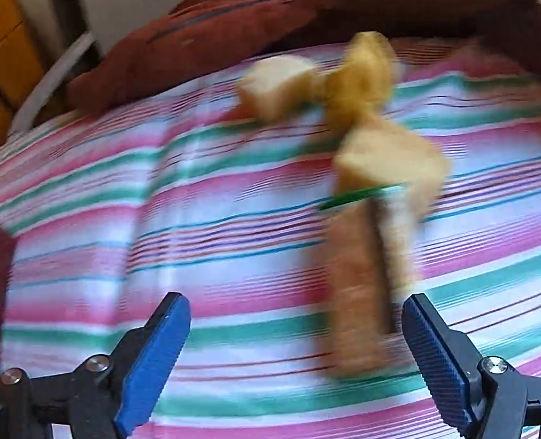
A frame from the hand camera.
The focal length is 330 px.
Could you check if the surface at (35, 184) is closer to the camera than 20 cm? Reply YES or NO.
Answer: NO
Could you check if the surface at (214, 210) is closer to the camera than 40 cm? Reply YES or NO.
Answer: YES
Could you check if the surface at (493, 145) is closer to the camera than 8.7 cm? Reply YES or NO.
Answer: NO
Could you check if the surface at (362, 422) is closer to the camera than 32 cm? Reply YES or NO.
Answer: YES
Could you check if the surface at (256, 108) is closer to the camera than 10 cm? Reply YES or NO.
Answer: NO
